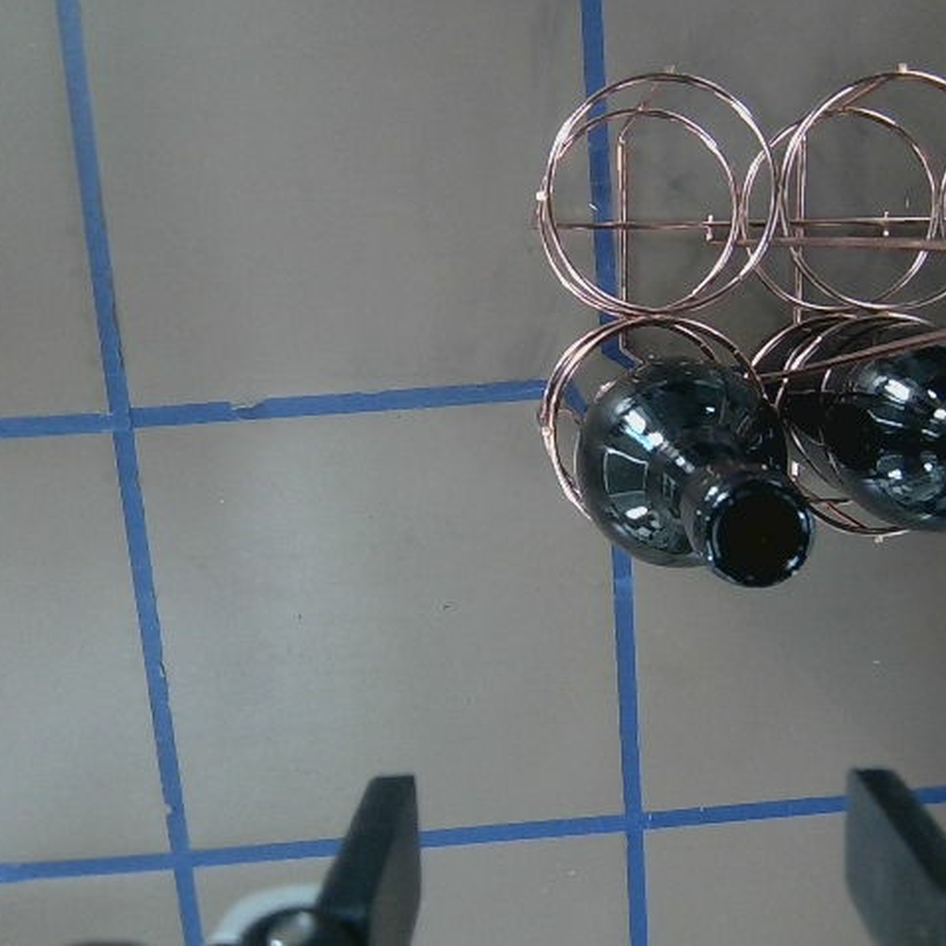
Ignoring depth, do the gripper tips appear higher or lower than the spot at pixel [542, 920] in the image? higher
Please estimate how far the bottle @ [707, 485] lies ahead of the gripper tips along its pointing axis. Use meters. 0.072 m
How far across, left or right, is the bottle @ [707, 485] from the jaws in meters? right: 0.024 m
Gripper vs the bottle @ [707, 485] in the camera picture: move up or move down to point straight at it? up
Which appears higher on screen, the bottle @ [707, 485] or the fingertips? the bottle @ [707, 485]
